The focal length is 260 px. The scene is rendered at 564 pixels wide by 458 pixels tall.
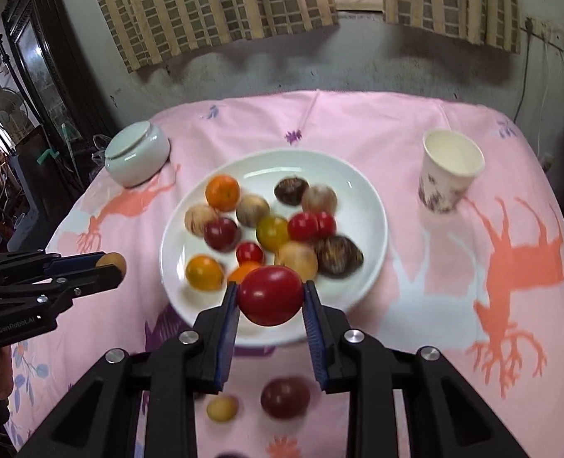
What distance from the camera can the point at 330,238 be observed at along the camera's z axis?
0.247 meters

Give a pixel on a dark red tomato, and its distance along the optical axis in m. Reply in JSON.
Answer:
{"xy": [285, 398], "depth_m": 0.168}

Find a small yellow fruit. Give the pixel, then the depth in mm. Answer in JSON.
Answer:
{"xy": [222, 408], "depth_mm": 180}

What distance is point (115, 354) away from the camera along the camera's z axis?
60 mm

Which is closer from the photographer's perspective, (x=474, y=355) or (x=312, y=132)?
(x=474, y=355)

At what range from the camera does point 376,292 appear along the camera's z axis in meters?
0.234

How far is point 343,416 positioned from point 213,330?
6.78 inches

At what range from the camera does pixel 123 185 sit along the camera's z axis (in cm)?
42.7

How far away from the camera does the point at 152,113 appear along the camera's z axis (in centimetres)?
113.6

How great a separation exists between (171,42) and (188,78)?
21.1cm

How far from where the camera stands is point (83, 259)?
0.158 metres

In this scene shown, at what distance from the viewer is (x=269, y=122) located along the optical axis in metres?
0.433

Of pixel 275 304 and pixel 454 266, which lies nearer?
pixel 275 304

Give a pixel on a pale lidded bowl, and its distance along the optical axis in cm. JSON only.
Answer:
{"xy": [137, 155], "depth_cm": 39.0}

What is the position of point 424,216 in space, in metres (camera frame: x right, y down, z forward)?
(0.168, -0.014, 0.268)

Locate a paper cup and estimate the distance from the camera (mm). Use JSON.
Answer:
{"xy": [448, 171], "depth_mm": 199}

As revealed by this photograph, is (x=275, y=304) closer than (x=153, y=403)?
No

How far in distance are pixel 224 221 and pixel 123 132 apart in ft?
1.072

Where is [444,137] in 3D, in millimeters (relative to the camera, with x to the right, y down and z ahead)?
(184, -101, 232)

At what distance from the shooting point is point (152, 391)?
0.171 feet

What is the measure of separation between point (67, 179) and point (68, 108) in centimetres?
61.8
